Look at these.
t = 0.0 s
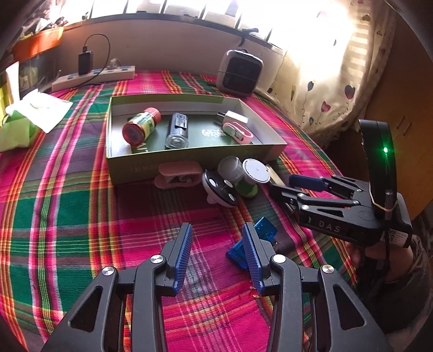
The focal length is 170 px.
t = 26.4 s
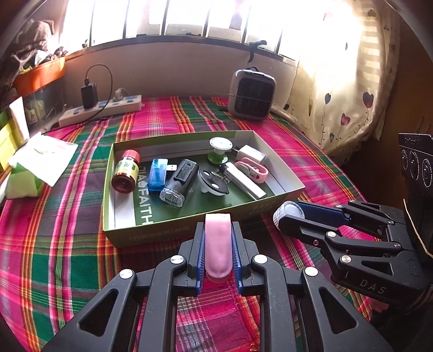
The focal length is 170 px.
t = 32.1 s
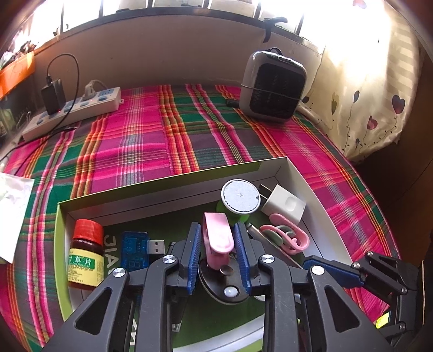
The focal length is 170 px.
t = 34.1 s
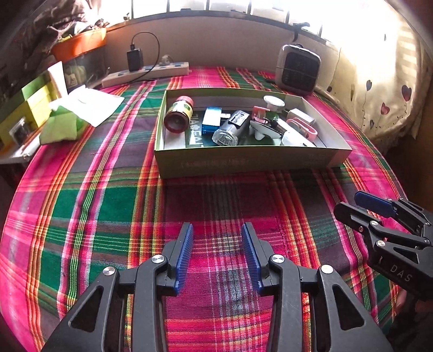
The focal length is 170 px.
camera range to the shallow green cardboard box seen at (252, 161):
16 cm.
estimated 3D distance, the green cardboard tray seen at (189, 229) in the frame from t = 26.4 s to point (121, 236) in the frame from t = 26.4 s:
7 cm.
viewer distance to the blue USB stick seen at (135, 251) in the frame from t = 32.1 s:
11 cm.
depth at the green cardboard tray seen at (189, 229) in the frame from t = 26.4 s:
16 cm.
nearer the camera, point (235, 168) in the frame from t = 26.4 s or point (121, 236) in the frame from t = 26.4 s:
Point (121, 236) in the frame from t = 26.4 s.
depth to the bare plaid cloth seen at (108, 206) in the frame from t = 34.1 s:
13 cm.
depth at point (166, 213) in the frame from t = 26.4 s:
18 cm.
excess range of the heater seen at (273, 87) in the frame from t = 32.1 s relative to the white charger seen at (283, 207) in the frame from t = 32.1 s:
9 cm.
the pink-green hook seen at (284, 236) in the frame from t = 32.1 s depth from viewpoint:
14 cm.
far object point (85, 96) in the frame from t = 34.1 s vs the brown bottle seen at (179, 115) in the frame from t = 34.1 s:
Point (85, 96) in the frame from t = 34.1 s.
